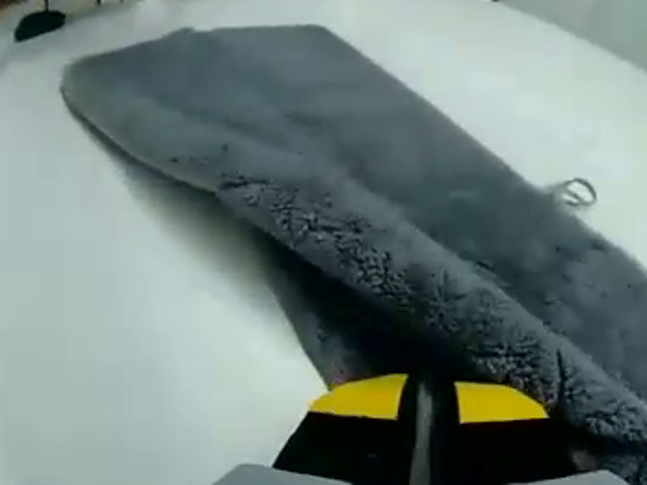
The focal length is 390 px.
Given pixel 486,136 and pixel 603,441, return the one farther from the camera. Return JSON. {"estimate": "pixel 486,136"}
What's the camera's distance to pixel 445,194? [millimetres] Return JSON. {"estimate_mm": 205}
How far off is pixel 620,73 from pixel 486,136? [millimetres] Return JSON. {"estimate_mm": 524}
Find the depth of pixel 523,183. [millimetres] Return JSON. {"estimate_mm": 217}
